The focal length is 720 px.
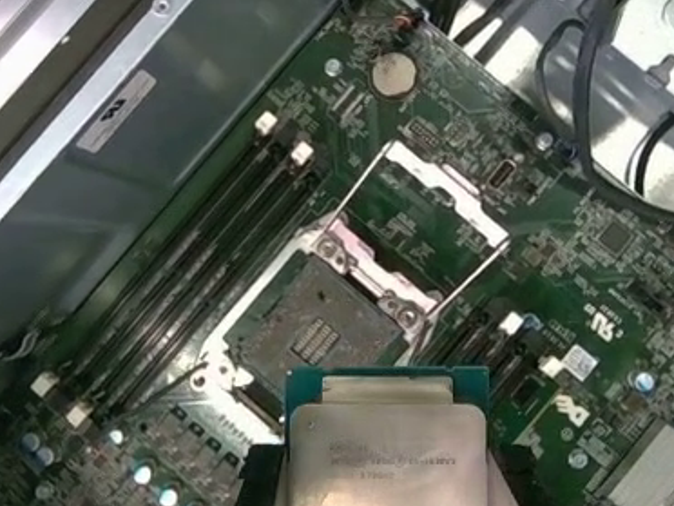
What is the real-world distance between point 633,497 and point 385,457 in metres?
0.201

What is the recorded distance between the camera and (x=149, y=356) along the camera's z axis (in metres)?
0.325

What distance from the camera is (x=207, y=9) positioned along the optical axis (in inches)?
7.63

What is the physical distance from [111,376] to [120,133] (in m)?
0.134

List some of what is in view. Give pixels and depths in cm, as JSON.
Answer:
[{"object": "green motherboard", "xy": [640, 318], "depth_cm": 31.9}]

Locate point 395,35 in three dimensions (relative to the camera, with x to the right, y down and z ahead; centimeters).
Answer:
(2.7, -9.9, 32.1)

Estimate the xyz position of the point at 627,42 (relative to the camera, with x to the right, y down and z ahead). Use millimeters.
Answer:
(99, -72, 238)

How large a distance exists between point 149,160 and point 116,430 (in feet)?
0.408

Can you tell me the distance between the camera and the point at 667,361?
0.319 metres

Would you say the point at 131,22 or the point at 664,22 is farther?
the point at 664,22

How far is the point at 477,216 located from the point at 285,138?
0.298 feet

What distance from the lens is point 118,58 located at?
0.177 m

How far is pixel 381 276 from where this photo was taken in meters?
0.312

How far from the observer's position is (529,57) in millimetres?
333

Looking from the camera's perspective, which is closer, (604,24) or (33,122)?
(33,122)

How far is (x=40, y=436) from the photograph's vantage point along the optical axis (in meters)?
0.327

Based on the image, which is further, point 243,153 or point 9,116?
point 243,153

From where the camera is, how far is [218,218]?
32.2 cm
